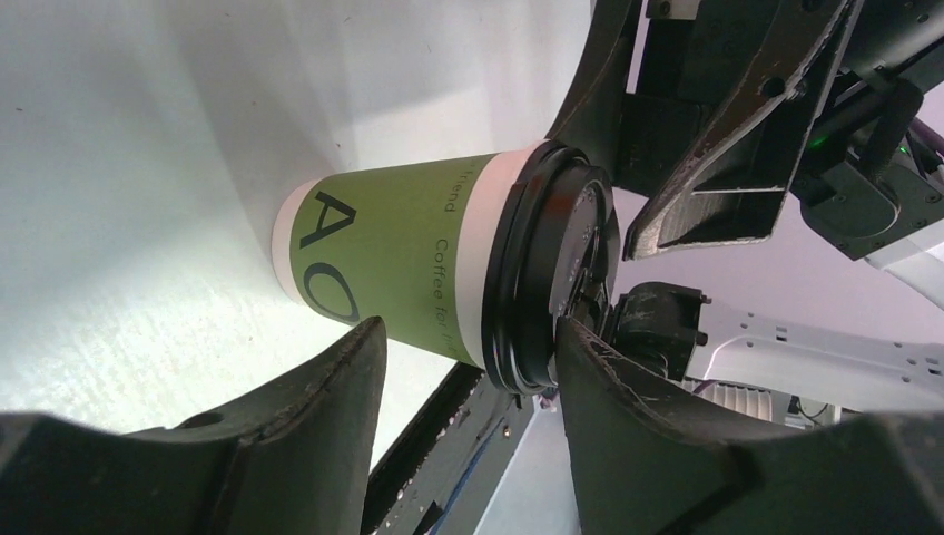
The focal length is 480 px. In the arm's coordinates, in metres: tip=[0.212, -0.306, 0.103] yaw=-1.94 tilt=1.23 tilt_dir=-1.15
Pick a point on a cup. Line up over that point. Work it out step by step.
Cup: at (390, 268)
Spot straight below the gripper: (442, 322)
Error right in the image: about -0.001 m
Error up in the image: about 0.017 m
Image right, in the arm's axes = (cos(yaw), sin(yaw)) = (cos(-1.94), sin(-1.94)) = (-0.361, -0.933)
Image up, in the arm's axes = (-sin(yaw), cos(yaw)) = (0.933, -0.361)
Move = error right * image right + error up * image up = -0.001 * (-0.361, -0.933) + 0.017 * (0.933, -0.361) = (0.016, -0.005) m
New position = tip + move = (0.212, -0.306) + (0.016, -0.005) = (0.228, -0.311) m
Length of the move = sqrt(0.016^2 + (-0.005)^2) = 0.017 m
Lined up before the move (within 0.02 m)? 0.017 < 0.02, so yes
